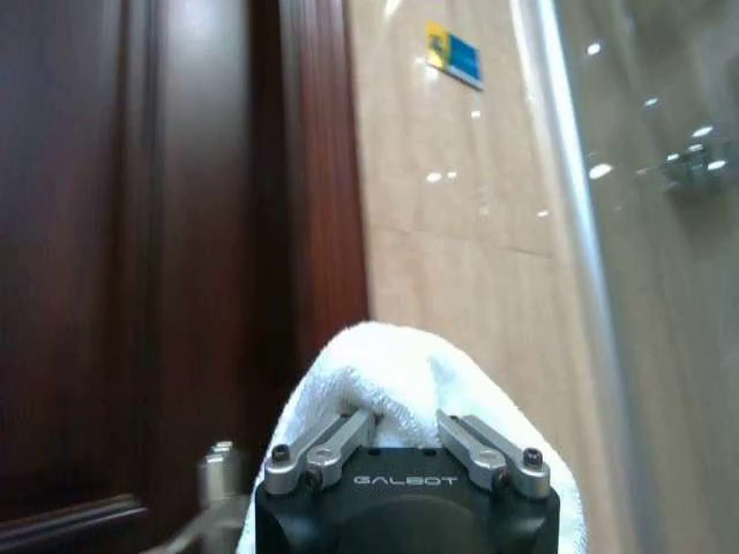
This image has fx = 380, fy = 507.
Give me the range from the camera to the surface at (75, 240).
a) 11.4 centimetres
b) 37.1 centimetres
c) 20.6 centimetres
d) 66.9 centimetres
b)
How far does the surface at (180, 158) lie from the point of view of this shot?
a) 208.8 centimetres
b) 124.2 centimetres
c) 73.9 centimetres
d) 44.0 centimetres
d)
Tell me the distance from the camera to the surface at (222, 291).
a) 80.3 centimetres
b) 43.6 centimetres
b)
In this image, which is closer: the surface at (704, 469) or the surface at (300, 357)?
a) the surface at (704, 469)
b) the surface at (300, 357)
b)
Which one is deeper in the image, the surface at (386, 284) or the surface at (477, 100)?
a) the surface at (477, 100)
b) the surface at (386, 284)
a)
